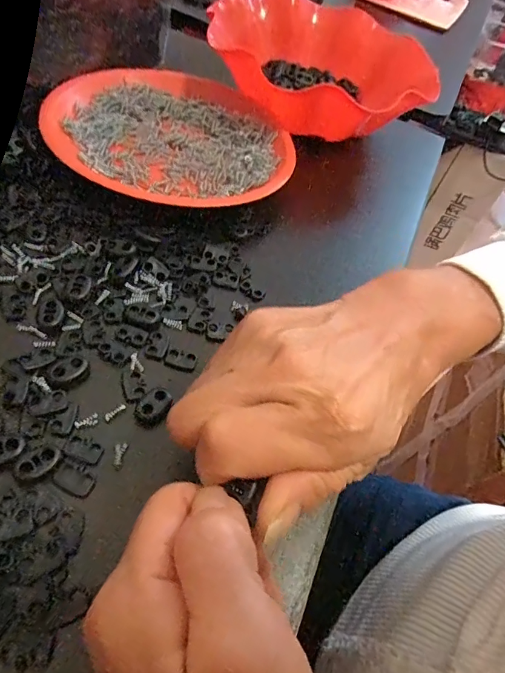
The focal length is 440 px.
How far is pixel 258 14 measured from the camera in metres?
0.498

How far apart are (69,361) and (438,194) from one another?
4.425ft

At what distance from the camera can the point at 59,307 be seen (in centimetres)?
26.3

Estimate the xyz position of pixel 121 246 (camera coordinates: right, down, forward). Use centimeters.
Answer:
(-8.8, -6.1, 29.6)

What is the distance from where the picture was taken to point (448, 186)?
1303 mm

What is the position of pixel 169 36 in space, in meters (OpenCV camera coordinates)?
(-0.134, -0.487, 0.713)

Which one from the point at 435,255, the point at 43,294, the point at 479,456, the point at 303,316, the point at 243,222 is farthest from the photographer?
the point at 435,255

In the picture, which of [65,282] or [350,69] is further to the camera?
[350,69]

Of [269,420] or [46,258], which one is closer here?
[269,420]

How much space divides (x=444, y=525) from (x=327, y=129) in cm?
36.8

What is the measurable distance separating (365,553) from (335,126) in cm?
40.3

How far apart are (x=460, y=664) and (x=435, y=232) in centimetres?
142.9

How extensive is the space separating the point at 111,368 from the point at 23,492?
75 millimetres

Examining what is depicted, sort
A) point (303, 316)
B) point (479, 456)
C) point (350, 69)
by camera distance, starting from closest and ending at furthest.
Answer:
1. point (303, 316)
2. point (350, 69)
3. point (479, 456)

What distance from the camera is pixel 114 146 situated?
1.207 feet

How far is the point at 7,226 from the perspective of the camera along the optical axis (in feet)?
0.962

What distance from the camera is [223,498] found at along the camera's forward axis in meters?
0.147

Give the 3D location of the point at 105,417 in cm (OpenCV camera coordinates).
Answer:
(-7.6, 4.2, 22.8)

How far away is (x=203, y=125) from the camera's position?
1.330 feet

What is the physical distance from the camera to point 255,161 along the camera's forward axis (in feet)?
1.212

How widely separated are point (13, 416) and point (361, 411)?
169mm

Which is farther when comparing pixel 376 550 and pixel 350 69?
pixel 350 69

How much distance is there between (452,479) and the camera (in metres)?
0.657
